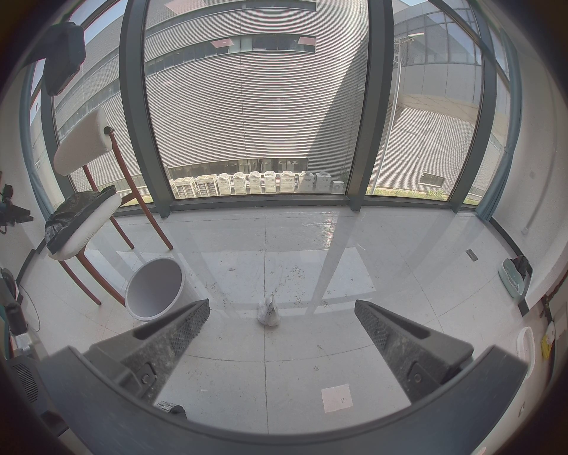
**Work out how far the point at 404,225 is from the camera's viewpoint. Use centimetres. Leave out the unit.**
94.1

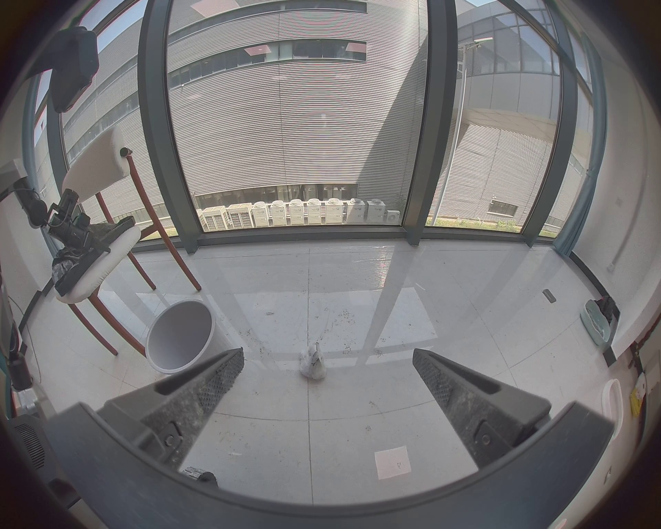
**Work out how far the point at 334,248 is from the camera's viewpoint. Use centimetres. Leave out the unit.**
103.1

